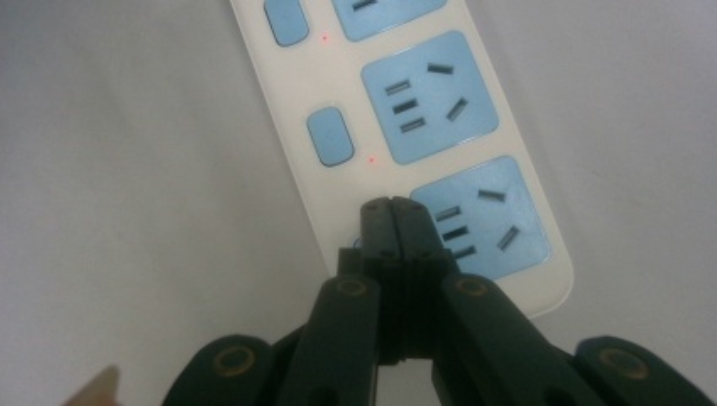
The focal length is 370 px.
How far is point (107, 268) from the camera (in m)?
0.150
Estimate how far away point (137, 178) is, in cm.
15.0
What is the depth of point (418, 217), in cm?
8.7
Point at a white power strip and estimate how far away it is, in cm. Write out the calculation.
Pixel: (386, 102)
Endpoints: (300, 188), (510, 111)
Apparent size = sqrt((510 - 300)^2 + (188 - 111)^2) = 224 px
Real size: about 6.9 cm
Depth = focal length * real size / apparent size = 370 * 6.9 / 224 = 11.4 cm
